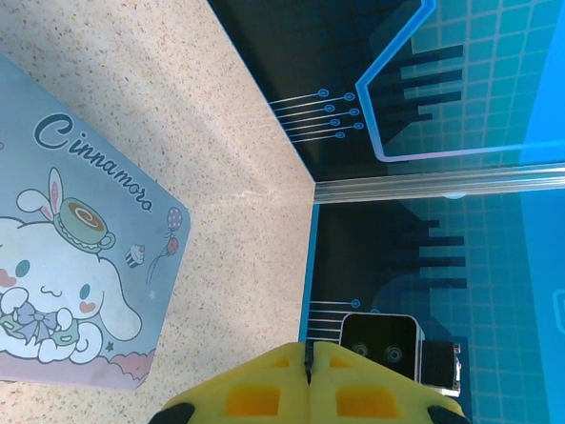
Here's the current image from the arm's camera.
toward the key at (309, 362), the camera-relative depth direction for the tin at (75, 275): closer
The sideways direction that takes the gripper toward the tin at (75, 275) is left.
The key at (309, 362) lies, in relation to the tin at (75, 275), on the right side of it in the image.
